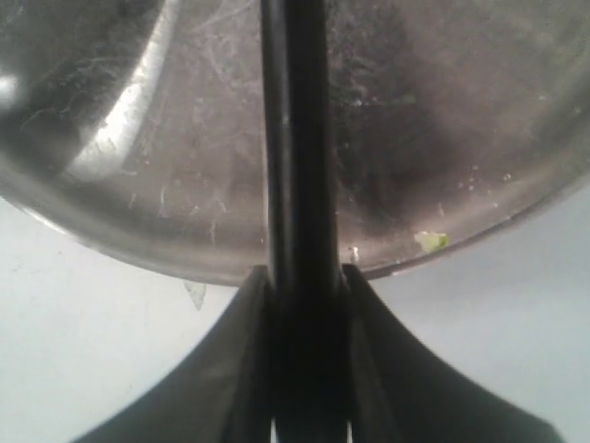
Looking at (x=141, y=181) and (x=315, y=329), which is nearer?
(x=315, y=329)

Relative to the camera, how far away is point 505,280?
15.6 centimetres

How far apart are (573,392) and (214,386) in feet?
0.46

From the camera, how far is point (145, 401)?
0.246ft

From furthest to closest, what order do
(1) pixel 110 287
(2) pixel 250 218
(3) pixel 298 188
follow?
(1) pixel 110 287 → (2) pixel 250 218 → (3) pixel 298 188

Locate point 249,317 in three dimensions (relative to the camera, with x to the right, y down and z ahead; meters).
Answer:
(-0.010, 0.021, 0.100)

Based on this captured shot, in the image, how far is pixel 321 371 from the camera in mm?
98

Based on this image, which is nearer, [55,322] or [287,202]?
[287,202]

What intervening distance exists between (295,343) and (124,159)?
0.09 metres

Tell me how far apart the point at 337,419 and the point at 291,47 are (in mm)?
79

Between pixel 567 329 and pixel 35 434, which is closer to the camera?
pixel 567 329

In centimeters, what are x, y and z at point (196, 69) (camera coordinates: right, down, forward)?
(-3.0, -4.7, 14.1)

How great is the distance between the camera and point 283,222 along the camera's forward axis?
3.82 inches

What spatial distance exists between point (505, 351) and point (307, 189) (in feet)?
0.36

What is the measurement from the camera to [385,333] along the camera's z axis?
0.09 meters

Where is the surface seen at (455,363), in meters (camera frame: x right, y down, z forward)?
(0.057, 0.050, 0.167)

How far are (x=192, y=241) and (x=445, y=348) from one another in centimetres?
9.6

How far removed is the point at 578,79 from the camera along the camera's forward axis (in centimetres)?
12.9

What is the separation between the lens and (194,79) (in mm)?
142

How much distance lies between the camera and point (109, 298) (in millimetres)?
185

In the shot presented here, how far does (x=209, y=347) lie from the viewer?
9.2 cm

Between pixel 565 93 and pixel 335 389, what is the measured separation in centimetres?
10.4

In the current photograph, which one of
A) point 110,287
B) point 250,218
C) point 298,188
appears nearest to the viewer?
point 298,188
